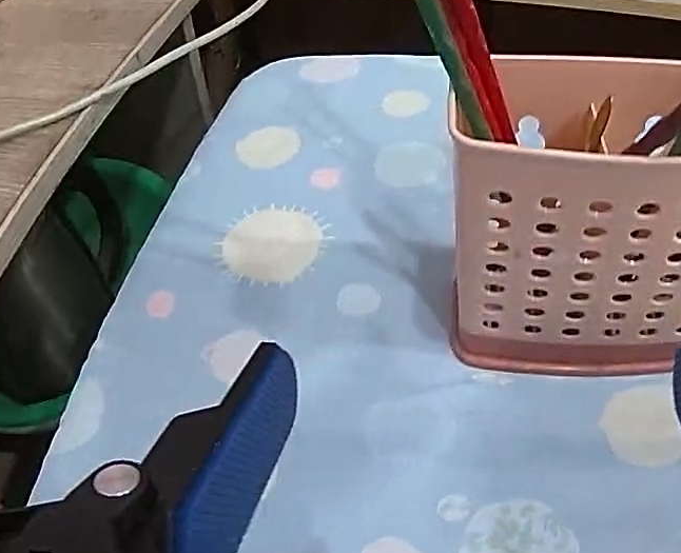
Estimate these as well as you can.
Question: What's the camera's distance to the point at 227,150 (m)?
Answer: Approximately 0.464 m.

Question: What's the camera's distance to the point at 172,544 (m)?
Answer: Approximately 0.077 m.

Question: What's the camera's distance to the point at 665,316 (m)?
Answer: Approximately 0.275 m.

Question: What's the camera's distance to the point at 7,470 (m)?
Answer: Approximately 0.553 m.

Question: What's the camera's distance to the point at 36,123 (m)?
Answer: Approximately 0.383 m.

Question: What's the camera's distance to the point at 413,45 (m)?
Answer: Approximately 0.613 m.

